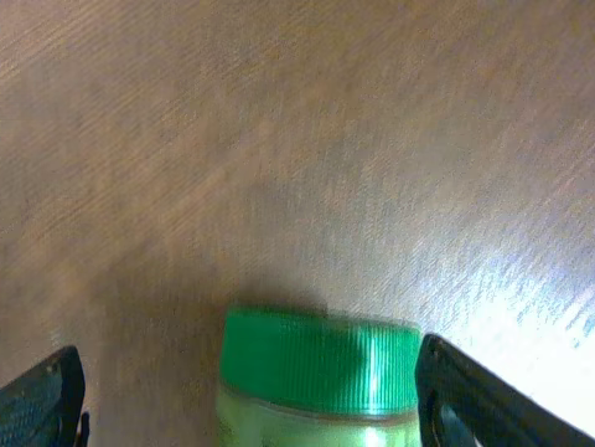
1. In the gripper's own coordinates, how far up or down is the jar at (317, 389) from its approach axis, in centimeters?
In the end effector's frame, the vertical correction needed to align with the jar at (317, 389) is 3.0 centimeters down.
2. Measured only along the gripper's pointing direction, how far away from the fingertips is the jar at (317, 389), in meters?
The forward distance from the fingertips along the gripper's axis to the jar at (317, 389) is 0.020 meters.
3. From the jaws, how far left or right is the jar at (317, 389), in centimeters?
The arm's lateral step to align the jaws with the jar at (317, 389) is 2.5 centimeters to the right.
